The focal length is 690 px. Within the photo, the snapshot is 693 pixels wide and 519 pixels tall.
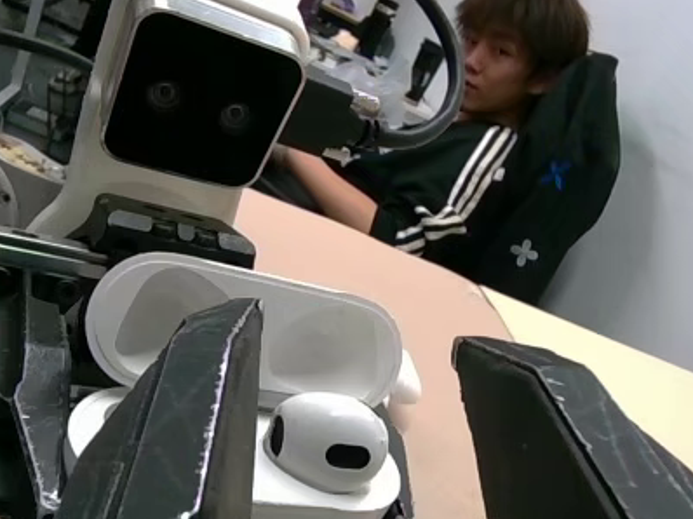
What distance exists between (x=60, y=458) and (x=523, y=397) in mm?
75

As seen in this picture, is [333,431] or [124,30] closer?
[333,431]

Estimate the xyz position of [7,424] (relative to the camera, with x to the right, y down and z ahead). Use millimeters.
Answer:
(-57, 28, 113)

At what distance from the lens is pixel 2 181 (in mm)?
230

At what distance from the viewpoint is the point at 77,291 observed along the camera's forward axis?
0.15 metres

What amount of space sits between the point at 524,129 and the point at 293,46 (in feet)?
3.32

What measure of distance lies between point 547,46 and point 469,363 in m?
1.15

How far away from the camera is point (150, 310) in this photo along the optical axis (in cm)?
13.4

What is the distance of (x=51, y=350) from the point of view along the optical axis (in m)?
0.13

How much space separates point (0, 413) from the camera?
113 millimetres

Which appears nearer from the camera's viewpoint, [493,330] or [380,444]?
[380,444]

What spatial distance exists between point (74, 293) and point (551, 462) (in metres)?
0.11

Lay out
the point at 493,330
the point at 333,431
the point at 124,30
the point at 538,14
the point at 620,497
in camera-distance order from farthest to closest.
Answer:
the point at 538,14, the point at 493,330, the point at 124,30, the point at 333,431, the point at 620,497

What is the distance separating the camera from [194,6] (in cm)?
15.0

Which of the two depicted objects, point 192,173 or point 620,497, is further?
point 192,173

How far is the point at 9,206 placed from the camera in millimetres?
232

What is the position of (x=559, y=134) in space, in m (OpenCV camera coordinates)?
(0.328, -0.190, 1.099)

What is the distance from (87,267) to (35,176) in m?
0.10

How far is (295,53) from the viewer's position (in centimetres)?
15.9

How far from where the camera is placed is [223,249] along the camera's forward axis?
0.17 m

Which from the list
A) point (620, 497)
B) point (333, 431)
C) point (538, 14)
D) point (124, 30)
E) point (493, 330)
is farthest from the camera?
point (538, 14)

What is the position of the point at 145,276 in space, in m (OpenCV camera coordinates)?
(-0.039, 0.003, 0.131)

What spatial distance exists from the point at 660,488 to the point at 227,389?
1.64 inches
